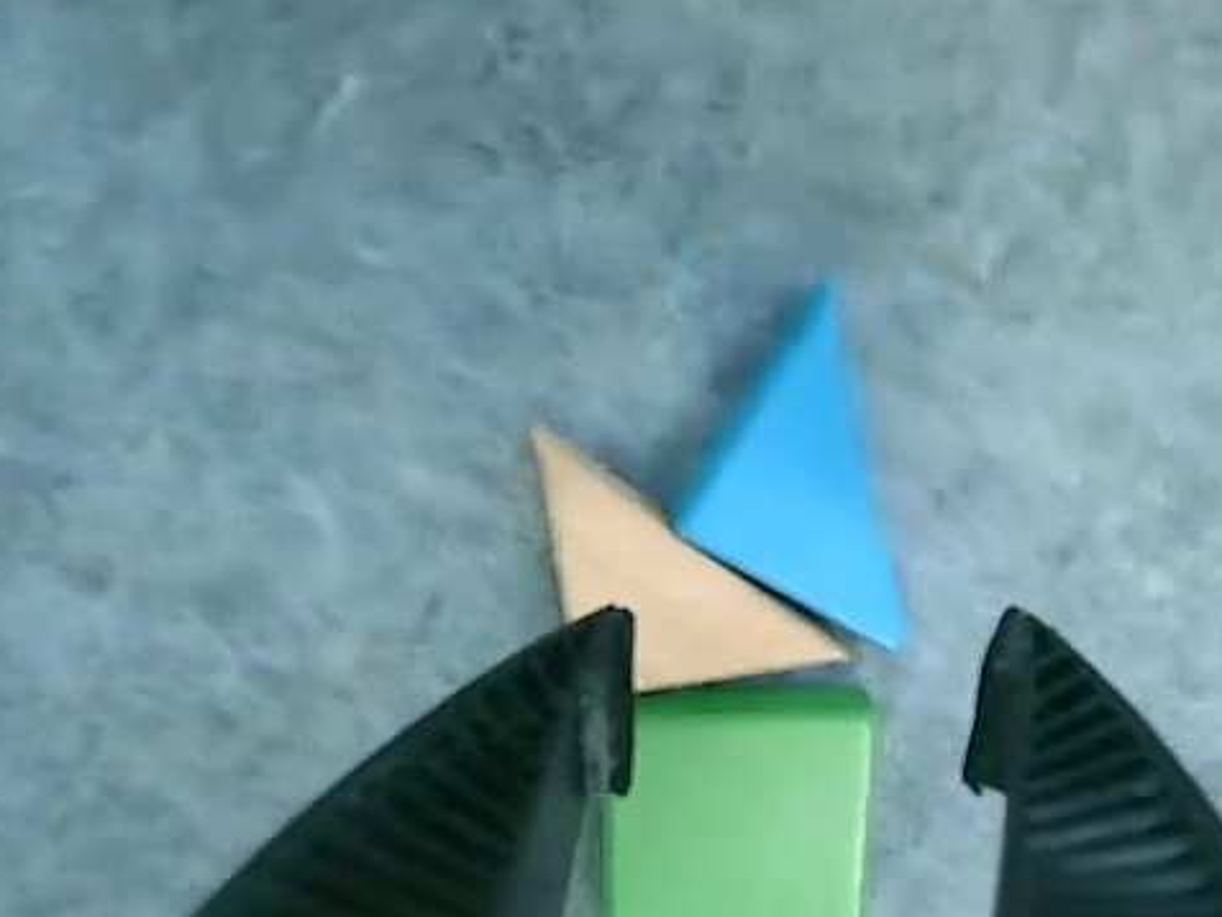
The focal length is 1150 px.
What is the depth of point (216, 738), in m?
0.152
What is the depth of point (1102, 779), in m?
0.096
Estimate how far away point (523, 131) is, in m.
0.137
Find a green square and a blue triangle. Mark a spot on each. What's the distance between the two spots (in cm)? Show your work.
Green square: pixel (739, 820), depth ≈ 15.0 cm
Blue triangle: pixel (798, 467), depth ≈ 13.9 cm
Difference in the image plane ≈ 4.7 cm
Depth difference = 15.0 − 13.9 = 1.1 cm
Distance = √(difference in the image plane² + depth difference²) = √(4.7² + 1.1²) = 4.8 cm
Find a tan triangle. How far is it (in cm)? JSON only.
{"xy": [644, 577], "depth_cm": 14.2}
